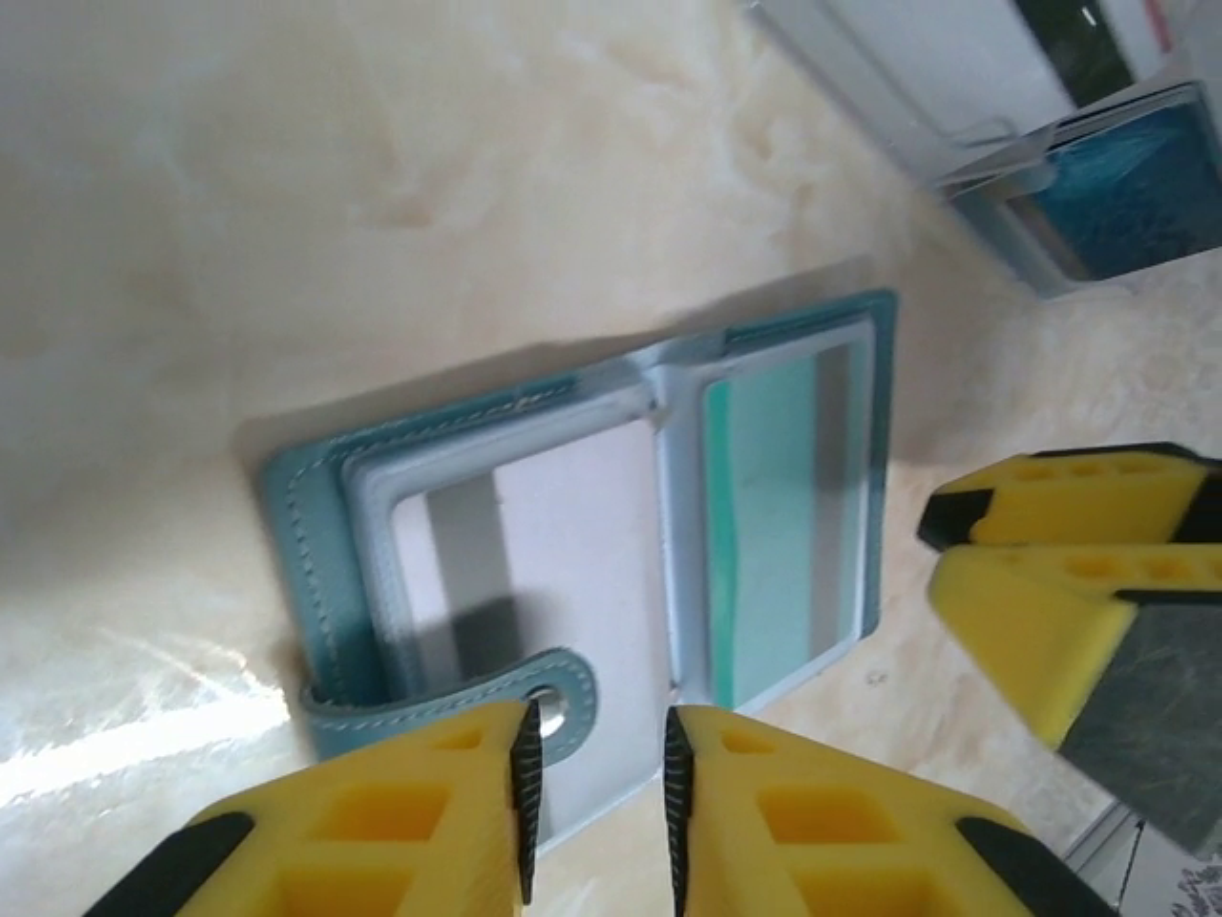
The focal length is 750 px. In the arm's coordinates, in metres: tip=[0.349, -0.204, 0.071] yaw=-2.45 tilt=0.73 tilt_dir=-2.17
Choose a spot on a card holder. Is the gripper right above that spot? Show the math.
Card holder: pixel (573, 516)
Spot straight below the gripper: (429, 613)
Gap right in the image ≈ 0.030 m
Gap up in the image ≈ 0.010 m
Image right, in the arm's axes = (cos(yaw), sin(yaw)) = (cos(-2.45), sin(-2.45)) = (-0.770, -0.638)
Image up, in the arm's axes = (-sin(yaw), cos(yaw)) = (0.638, -0.770)
Move = gap right * image right + gap up * image up = 0.030 * (-0.770, -0.638) + 0.010 * (0.638, -0.770) = (-0.017, -0.027) m
New position = tip + move = (0.349, -0.204) + (-0.017, -0.027) = (0.332, -0.231) m
Length of the move = sqrt((-0.017)^2 + (-0.027)^2) = 0.032 m
Lined up (within 0.02 m)? 0.032 >= 0.02, so no
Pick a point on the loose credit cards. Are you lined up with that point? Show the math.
Loose credit cards: pixel (1117, 190)
Spot straight below the gripper: (429, 613)
Gap right in the image ≈ 0.187 m
Gap up in the image ≈ 0.076 m
Image right, in the arm's axes = (cos(yaw), sin(yaw)) = (cos(-2.45), sin(-2.45)) = (-0.770, -0.638)
Image up, in the arm's axes = (-sin(yaw), cos(yaw)) = (0.638, -0.770)
Move = gap right * image right + gap up * image up = 0.187 * (-0.770, -0.638) + 0.076 * (0.638, -0.770) = (-0.096, -0.178) m
New position = tip + move = (0.349, -0.204) + (-0.096, -0.178) = (0.253, -0.382) m
Length of the move = sqrt((-0.096)^2 + (-0.178)^2) = 0.202 m
Lined up (within 0.02 m)? 0.202 >= 0.02, so no
